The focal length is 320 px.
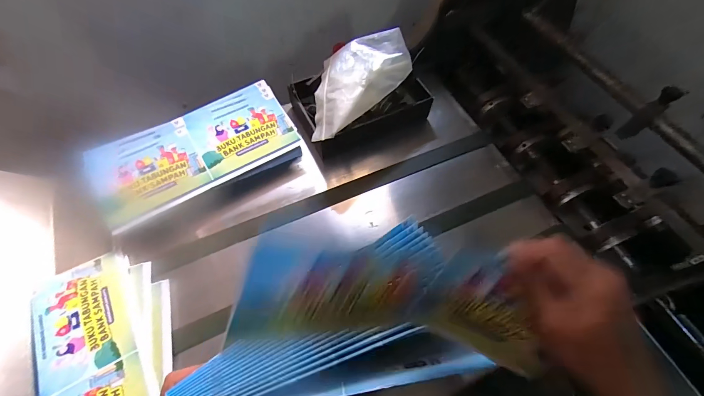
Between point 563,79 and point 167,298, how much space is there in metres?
0.739

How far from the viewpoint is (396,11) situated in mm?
724

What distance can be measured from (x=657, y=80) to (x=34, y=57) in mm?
1711

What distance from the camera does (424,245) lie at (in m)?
0.373

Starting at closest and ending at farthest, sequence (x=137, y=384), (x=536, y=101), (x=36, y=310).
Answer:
(x=137, y=384), (x=36, y=310), (x=536, y=101)

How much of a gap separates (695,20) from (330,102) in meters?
1.224

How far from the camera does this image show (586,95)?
547 millimetres

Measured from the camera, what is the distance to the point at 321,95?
526mm

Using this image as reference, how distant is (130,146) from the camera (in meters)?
0.490

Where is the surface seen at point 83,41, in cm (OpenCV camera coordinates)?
(-49.3, -28.7, 58.3)

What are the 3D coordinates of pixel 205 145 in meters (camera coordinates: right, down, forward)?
(-0.234, -0.084, 0.509)

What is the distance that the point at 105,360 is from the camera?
0.394m

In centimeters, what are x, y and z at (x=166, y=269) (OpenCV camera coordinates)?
(-26.9, 10.4, 46.2)

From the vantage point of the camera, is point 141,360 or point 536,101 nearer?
point 141,360

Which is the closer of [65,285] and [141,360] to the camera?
[141,360]

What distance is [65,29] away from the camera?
21.85 inches

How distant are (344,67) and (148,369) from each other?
20.25 inches

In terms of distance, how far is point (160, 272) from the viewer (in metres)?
0.460

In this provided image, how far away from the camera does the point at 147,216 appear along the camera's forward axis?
46.5 centimetres

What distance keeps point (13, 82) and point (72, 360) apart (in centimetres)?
51.3

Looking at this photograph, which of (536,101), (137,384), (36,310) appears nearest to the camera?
(137,384)

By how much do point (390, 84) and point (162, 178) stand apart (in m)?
0.391

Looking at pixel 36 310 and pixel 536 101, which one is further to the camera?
pixel 536 101
